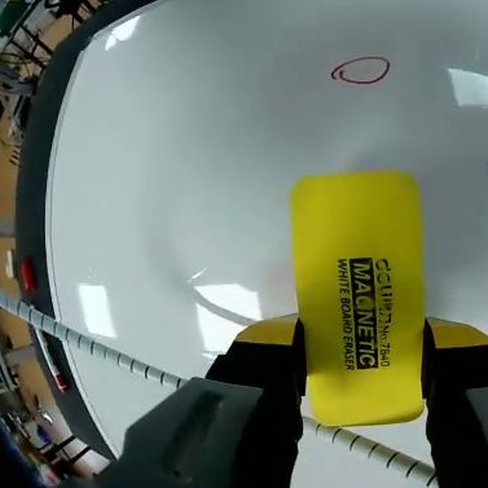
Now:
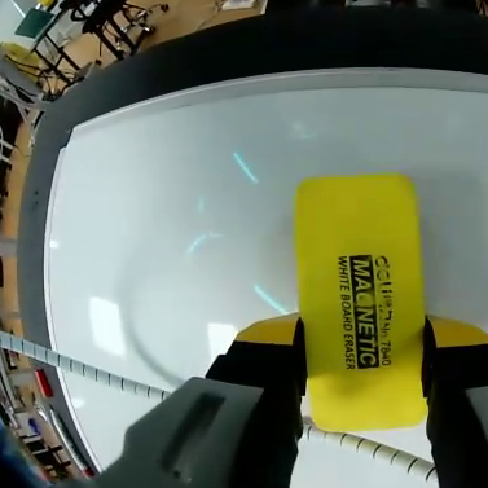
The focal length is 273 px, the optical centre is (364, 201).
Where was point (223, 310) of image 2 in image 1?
[208, 72]
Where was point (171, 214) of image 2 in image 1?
[181, 39]
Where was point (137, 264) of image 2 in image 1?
[150, 74]
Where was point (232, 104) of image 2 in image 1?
out of view
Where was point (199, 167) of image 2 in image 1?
[203, 15]
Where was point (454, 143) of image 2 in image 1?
out of view
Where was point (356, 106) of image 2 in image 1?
out of view
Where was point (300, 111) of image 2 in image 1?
out of view
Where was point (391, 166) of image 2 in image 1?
out of view
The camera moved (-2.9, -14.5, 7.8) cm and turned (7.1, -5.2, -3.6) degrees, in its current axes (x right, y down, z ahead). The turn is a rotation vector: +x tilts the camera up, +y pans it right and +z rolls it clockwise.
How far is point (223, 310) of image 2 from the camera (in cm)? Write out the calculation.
In image 1: (208, 72)
Lens distortion: too large to triangulate
Depth by eye ≈ 12.1 cm
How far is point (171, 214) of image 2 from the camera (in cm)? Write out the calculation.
In image 1: (181, 39)
Lens distortion: too large to triangulate
Depth by eye ≈ 13.3 cm
